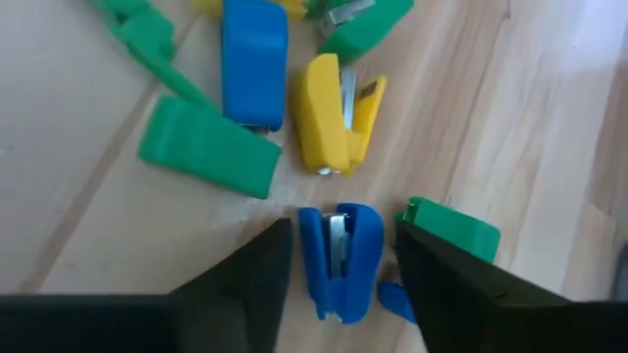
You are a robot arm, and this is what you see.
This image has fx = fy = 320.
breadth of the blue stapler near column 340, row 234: 1 inch
